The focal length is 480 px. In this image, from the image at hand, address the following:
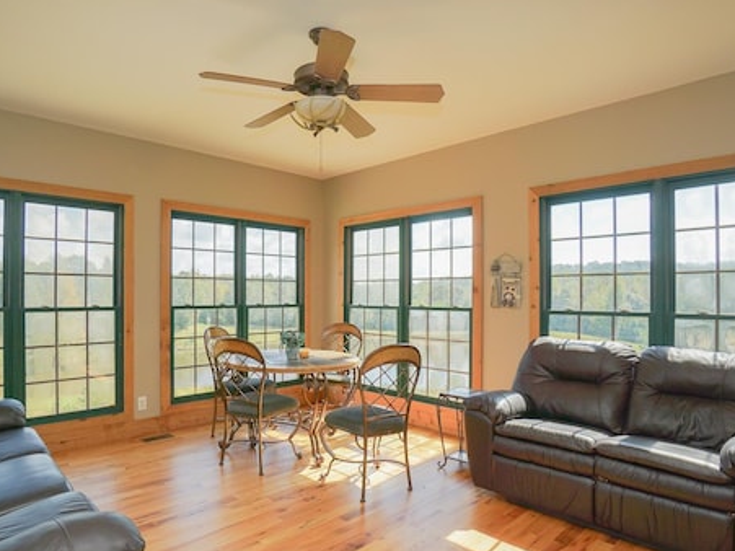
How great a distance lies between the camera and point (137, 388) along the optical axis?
450 cm

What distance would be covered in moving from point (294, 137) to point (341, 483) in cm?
315

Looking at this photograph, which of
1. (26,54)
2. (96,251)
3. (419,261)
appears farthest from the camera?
(419,261)

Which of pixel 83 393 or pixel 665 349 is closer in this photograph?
pixel 665 349

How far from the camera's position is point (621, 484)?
2.83m

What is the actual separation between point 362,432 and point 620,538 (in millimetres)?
1619

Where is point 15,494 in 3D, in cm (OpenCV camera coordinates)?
(-153, 95, 197)

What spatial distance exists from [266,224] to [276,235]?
22 centimetres

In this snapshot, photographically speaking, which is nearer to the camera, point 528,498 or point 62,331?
point 528,498

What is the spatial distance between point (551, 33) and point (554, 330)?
8.05 ft

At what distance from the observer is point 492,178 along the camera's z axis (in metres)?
4.68

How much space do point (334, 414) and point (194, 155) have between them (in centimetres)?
314

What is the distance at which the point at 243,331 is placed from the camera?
212 inches

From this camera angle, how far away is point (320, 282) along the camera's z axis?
245 inches

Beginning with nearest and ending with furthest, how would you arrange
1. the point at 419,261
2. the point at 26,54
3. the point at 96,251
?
the point at 26,54
the point at 96,251
the point at 419,261

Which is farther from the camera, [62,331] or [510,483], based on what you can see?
[62,331]

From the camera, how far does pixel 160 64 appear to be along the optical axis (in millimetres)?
3085

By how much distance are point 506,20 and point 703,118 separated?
1830 millimetres

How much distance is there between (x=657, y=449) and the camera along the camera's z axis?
280 centimetres

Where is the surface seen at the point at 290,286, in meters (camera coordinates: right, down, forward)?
(-0.99, 0.13, 6.00)

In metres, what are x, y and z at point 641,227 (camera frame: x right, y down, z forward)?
(2.14, -0.38, 3.92)

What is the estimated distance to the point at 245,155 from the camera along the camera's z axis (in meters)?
5.20

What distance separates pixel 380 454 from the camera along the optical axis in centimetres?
420
